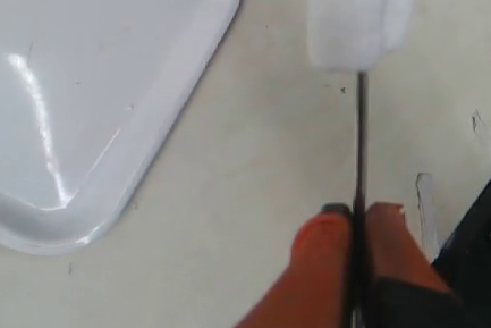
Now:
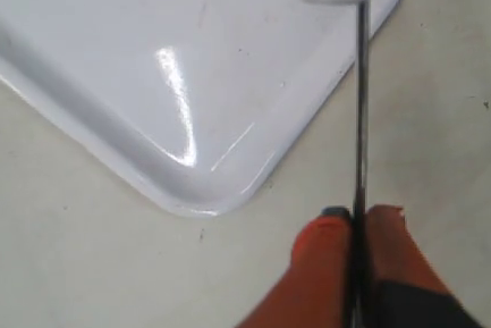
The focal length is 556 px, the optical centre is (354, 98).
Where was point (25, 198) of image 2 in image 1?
out of view
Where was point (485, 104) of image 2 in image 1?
[342, 90]
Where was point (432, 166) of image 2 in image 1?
[299, 156]
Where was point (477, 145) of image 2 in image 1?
[340, 129]
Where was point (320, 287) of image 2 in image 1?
on the gripper
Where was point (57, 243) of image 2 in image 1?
out of view
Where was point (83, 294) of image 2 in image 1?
out of view
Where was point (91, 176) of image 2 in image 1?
out of view
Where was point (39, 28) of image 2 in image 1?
out of view
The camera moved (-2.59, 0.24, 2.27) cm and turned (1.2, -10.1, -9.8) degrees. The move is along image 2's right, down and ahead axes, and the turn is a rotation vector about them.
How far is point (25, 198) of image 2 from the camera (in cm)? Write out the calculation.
Match in image 1: out of view, so can't triangulate
Estimated depth ≈ 21.1 cm
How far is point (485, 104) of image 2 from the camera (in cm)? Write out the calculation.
Match in image 1: (342, 90)
Lens distortion: small
Without the rotation = (342, 90) rotated by (-1.2, 10.1, 9.8) degrees = (441, 108)
Parallax in x = 441 - 485 = -44 px
Pixels from centre = 441 - 354 = 87 px
Depth = (focal length · move right - pixels from centre · move ahead) / parallax = (556 · (-2.59) - 87 · 2.27) / (-44) = (-1440.04 - 197.49) / (-44) = -1637.53 / (-44) = 37.2 cm
